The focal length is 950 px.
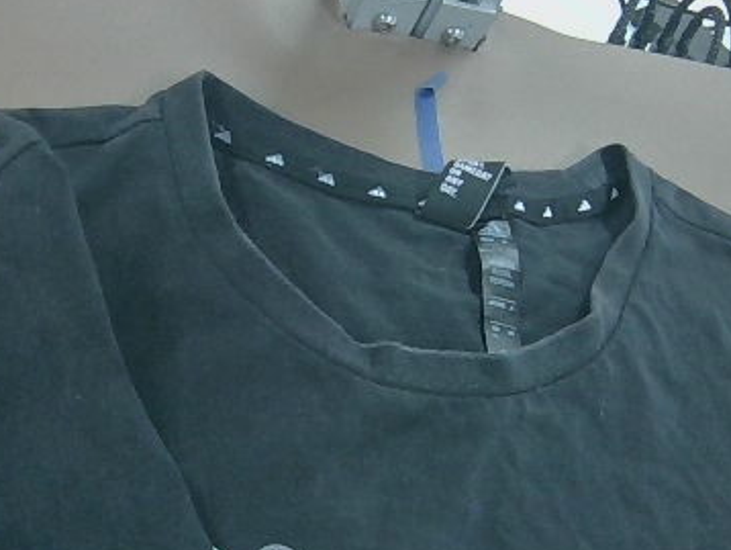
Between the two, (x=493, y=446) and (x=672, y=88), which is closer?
(x=493, y=446)

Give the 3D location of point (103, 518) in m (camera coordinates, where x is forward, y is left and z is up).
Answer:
(0.250, 0.071, -0.066)

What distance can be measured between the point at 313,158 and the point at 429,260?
0.192 feet

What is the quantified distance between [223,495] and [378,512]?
4.9cm

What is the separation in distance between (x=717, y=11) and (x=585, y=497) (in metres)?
0.36

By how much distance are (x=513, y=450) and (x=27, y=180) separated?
0.584ft

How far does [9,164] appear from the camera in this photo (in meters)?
0.27

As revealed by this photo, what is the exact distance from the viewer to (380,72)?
403mm

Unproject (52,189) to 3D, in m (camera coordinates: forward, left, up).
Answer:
(0.268, 0.090, 0.025)

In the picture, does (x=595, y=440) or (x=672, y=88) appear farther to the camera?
(x=672, y=88)

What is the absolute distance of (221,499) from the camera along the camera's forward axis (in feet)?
0.90

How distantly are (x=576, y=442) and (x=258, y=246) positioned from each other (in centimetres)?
13.0

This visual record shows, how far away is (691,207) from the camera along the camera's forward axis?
16.75 inches

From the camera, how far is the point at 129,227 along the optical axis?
0.31 meters

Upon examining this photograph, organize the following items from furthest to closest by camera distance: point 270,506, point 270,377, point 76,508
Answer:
point 270,377 → point 270,506 → point 76,508

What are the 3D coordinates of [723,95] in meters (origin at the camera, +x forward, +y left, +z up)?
(0.493, -0.178, 0.089)

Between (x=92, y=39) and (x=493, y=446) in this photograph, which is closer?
(x=493, y=446)

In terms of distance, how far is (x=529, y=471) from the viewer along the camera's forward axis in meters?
0.32

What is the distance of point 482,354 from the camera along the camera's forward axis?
1.091 feet

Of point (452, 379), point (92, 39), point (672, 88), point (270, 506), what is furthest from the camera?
point (672, 88)

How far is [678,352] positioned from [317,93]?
175 millimetres

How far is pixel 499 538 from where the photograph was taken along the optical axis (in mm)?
302

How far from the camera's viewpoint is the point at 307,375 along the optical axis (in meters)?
0.31
